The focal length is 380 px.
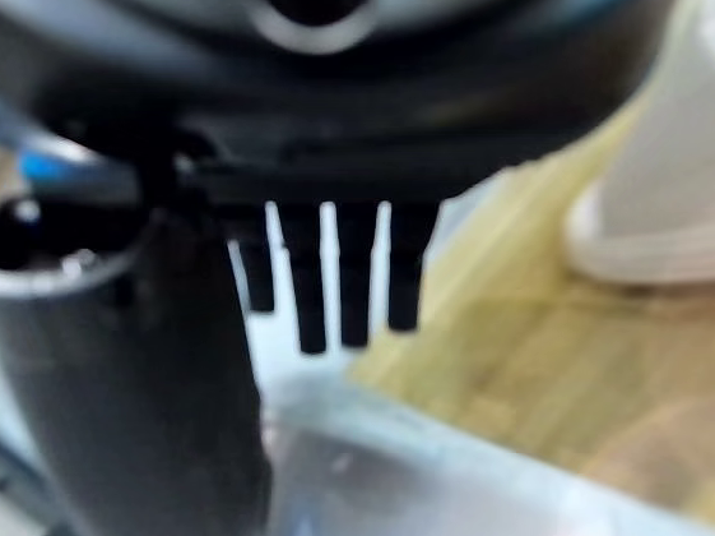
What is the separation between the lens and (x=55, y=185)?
0.048 m

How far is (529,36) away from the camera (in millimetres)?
45

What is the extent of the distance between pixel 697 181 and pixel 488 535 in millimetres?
131

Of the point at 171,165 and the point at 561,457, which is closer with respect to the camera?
the point at 171,165

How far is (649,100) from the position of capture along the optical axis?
14.3 centimetres

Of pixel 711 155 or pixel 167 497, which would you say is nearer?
pixel 167 497

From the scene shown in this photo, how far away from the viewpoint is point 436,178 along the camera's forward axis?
0.064 m

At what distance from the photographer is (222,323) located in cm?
6.0

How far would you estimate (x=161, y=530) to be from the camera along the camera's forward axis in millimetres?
60

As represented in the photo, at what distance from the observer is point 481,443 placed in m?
0.140

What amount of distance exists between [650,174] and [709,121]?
0.091 ft

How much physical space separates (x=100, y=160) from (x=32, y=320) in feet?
0.069

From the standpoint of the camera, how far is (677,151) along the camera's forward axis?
13.0 cm

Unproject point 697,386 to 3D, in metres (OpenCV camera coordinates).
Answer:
(0.117, 0.041, 0.131)

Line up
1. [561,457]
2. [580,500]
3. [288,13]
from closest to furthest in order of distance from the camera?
[288,13], [580,500], [561,457]

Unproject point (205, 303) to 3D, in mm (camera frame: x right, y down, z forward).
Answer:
(-23, 5, 56)

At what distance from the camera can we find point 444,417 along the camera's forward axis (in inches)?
7.58

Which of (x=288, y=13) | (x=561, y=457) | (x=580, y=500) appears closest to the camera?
(x=288, y=13)

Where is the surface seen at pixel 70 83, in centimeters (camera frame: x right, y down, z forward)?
(-3.3, -2.1, 4.4)

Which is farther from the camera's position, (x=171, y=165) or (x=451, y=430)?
(x=451, y=430)

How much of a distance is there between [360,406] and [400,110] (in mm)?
138

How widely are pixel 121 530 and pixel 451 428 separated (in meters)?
0.151
